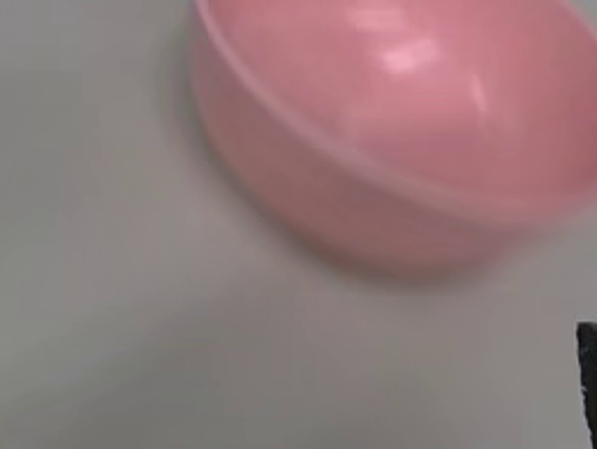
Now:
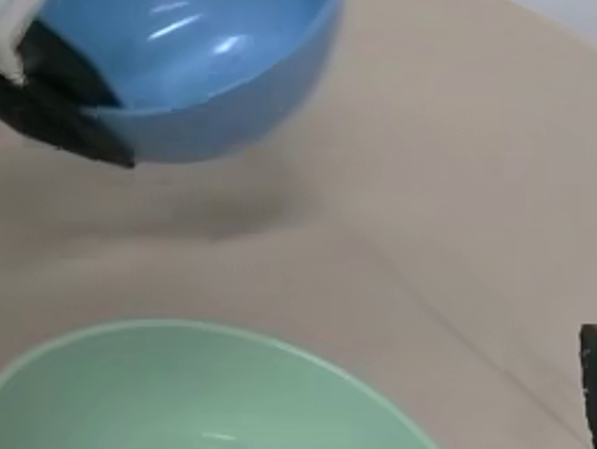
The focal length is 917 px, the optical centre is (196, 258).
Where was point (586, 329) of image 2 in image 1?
on the gripper
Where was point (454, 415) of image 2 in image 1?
out of view
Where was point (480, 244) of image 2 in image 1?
out of view
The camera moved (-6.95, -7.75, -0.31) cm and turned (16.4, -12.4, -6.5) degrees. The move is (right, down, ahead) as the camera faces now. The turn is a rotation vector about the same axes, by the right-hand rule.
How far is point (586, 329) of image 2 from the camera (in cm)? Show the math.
Same point in image 1: it moves with the camera, so can't triangulate
Depth by eye ≈ 10.5 cm
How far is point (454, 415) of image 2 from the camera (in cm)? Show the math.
Same point in image 1: out of view, so can't triangulate
Depth by eye ≈ 35.0 cm
